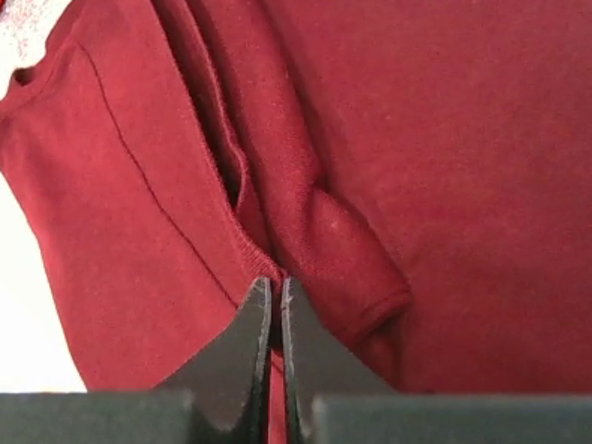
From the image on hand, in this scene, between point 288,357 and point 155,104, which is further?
point 155,104

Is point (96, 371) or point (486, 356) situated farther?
point (96, 371)

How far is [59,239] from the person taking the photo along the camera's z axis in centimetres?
27.2

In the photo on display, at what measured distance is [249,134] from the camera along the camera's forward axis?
7.30 inches

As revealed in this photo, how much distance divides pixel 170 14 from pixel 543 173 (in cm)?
13.5

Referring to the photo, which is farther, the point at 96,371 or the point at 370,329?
the point at 96,371

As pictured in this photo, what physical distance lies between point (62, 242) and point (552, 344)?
21.6 centimetres

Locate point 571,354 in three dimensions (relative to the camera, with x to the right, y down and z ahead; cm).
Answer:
(6.2, 3.0, 13.4)

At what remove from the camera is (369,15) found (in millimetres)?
181

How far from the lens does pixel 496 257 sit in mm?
147

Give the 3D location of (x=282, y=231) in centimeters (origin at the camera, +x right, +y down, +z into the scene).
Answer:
(-0.4, 0.3, 17.2)

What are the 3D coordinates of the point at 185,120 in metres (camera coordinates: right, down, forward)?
(-0.037, -0.034, 0.196)

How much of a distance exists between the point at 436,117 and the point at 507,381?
0.071m

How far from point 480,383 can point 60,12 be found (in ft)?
0.987

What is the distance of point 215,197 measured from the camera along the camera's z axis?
0.599ft

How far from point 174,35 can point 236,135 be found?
47 millimetres

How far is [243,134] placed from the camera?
18.7 centimetres

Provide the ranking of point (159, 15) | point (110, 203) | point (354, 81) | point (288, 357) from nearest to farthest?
point (288, 357) → point (354, 81) → point (159, 15) → point (110, 203)

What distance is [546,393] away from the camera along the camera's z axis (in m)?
0.137

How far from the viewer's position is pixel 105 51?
26.4 centimetres

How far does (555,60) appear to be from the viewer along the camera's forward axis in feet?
0.469

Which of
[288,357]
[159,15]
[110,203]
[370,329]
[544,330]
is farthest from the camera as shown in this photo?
[110,203]
